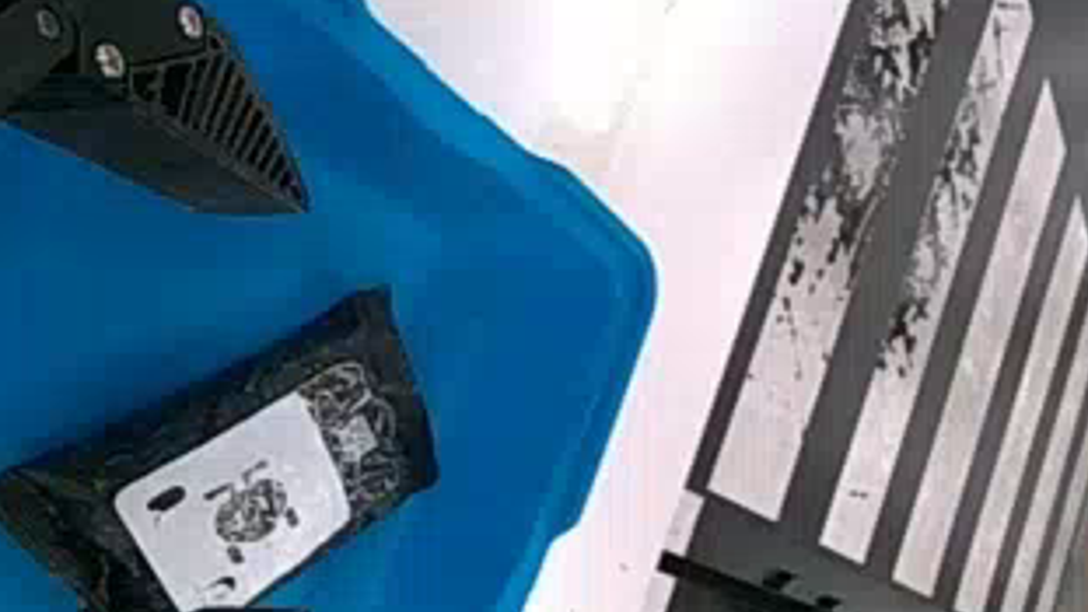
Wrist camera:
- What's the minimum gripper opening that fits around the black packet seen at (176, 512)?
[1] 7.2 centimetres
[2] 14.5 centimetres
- [1] 7.2 centimetres
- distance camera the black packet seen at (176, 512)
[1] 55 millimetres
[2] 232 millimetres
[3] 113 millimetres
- [2] 232 millimetres
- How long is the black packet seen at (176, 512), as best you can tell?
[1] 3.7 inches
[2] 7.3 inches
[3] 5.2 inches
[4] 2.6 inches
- [3] 5.2 inches
